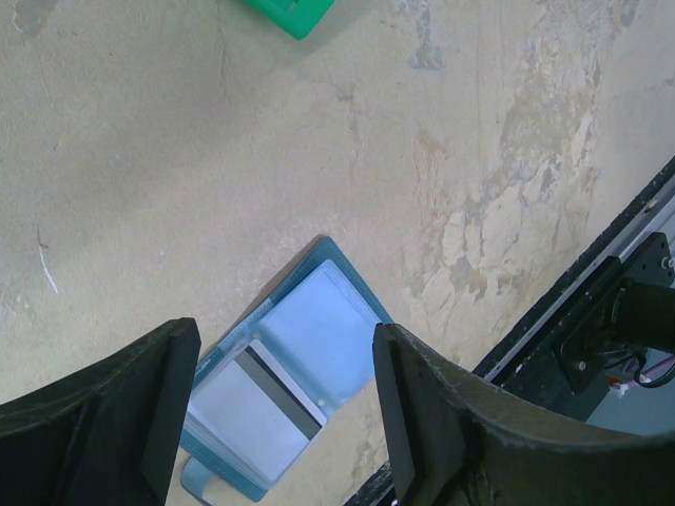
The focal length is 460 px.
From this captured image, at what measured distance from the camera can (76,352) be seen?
0.772ft

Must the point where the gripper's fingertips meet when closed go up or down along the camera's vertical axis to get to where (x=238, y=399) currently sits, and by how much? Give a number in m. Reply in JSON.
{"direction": "down", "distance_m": 0.065}

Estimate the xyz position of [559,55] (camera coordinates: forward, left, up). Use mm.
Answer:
(410, -194, 173)

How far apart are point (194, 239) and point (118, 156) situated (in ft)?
0.20

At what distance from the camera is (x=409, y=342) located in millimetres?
117

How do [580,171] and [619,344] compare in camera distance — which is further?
[619,344]

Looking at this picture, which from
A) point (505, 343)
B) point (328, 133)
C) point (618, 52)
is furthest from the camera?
point (618, 52)

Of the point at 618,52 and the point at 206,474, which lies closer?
the point at 206,474

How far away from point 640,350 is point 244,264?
431 millimetres

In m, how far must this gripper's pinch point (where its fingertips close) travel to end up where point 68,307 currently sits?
0.15

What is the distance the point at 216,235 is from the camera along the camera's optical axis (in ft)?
0.88

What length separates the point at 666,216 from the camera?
53.5 centimetres

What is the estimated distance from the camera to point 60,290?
228 mm

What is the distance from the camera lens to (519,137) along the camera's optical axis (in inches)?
15.60

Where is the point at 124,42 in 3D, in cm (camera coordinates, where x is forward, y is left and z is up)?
(23.0, 11.1, 11.0)

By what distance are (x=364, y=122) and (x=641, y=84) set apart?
347mm

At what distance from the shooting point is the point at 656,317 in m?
0.45

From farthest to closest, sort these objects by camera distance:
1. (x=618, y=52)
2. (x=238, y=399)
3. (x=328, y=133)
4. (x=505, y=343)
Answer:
(x=618, y=52)
(x=505, y=343)
(x=328, y=133)
(x=238, y=399)

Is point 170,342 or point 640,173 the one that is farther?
point 640,173

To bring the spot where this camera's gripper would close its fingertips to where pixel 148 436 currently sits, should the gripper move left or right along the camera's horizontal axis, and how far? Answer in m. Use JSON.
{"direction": "left", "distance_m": 0.026}

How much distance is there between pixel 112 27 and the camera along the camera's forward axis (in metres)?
0.23

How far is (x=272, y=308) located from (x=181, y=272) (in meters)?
0.06

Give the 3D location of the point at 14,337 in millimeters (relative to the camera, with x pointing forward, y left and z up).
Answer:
(219, 165, -43)

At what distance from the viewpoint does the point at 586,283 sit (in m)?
0.47

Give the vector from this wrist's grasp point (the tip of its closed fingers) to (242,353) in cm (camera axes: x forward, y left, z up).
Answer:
(12.6, 4.1, -3.6)

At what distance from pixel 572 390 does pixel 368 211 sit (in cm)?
31.1

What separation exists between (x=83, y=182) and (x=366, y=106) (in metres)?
0.18
